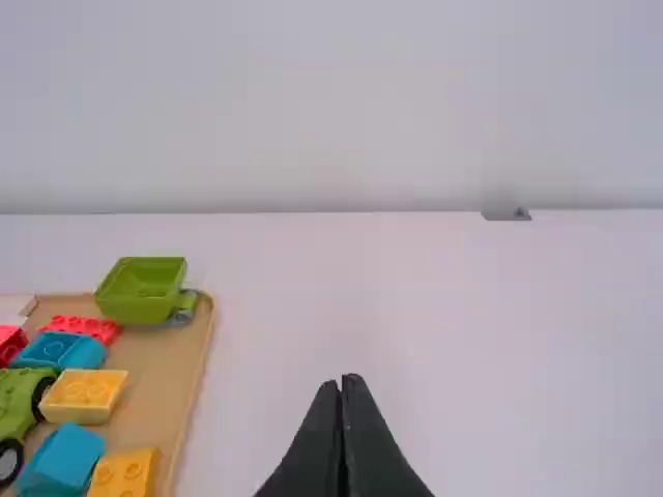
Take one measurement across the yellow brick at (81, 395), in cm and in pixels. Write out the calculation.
True span: about 5.0 cm
Opposite edges: (45, 395), (118, 397)
Apparent span = sqrt((118 - 45)^2 + (397 - 395)^2) = 73 px
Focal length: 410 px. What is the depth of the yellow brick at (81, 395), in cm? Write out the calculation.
Distance from the camera = focal length * true span / apparent span = 410 * 5.0 / 73 = 28.1 cm
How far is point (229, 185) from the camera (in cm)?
57.1
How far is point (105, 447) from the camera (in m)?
0.27
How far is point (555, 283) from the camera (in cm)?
43.5
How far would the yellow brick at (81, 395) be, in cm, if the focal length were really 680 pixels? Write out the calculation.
Distance from the camera = focal length * true span / apparent span = 680 * 5.0 / 73 = 46.6 cm
